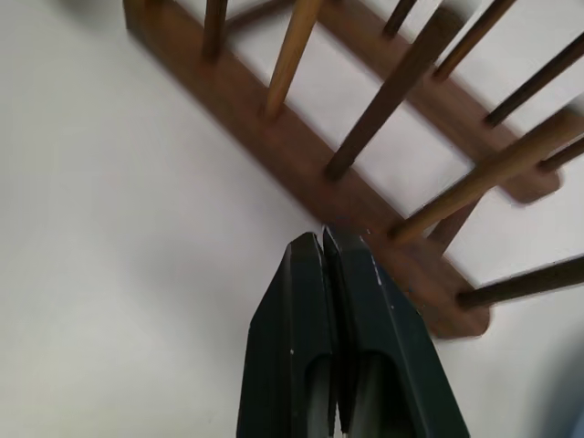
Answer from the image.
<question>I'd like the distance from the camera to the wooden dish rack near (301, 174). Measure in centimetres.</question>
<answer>14.3 cm</answer>
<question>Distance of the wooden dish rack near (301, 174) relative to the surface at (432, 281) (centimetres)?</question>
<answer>6.7 cm</answer>
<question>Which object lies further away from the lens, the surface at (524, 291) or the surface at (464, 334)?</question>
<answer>the surface at (464, 334)</answer>
